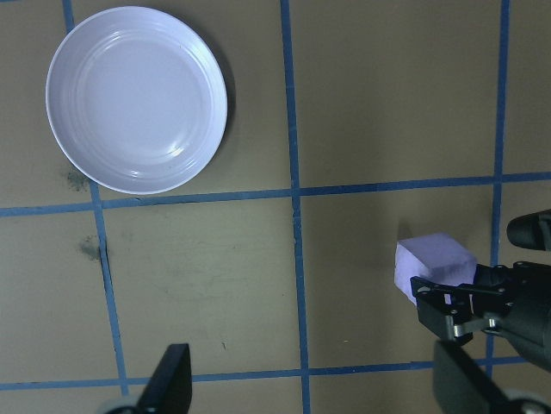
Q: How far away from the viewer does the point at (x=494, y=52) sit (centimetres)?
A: The camera is 44.1 cm from the point at (x=494, y=52).
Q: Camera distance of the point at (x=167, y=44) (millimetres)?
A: It's about 436 mm away.
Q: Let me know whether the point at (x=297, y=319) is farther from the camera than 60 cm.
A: Nope
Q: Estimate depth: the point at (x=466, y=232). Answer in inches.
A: 18.9 in, roughly.
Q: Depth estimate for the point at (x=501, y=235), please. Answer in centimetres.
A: 48.2 cm.
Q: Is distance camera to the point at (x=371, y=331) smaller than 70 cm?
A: Yep
